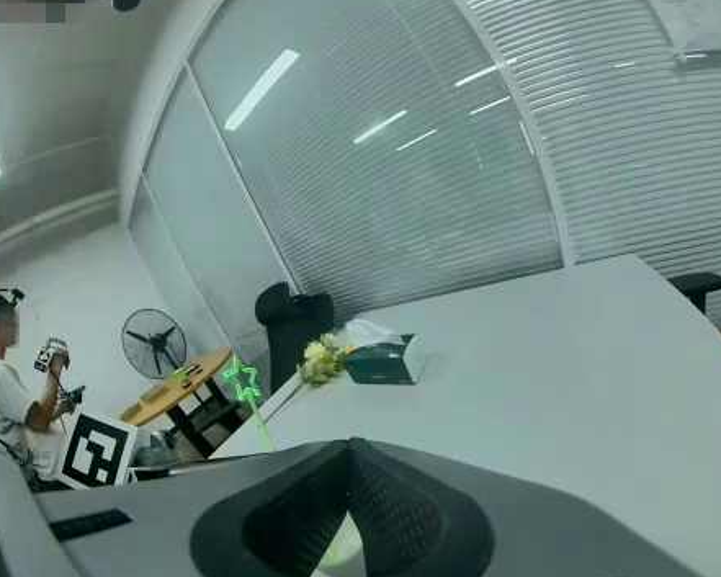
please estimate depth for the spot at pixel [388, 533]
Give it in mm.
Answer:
About 62 millimetres
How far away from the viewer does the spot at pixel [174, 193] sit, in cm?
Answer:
About 142.2 centimetres
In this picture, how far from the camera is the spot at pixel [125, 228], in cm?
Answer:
About 217.6 centimetres
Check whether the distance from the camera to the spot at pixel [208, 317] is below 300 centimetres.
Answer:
Yes
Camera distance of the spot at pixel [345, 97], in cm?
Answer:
About 73.7 centimetres
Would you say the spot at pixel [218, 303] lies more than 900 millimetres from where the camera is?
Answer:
Yes
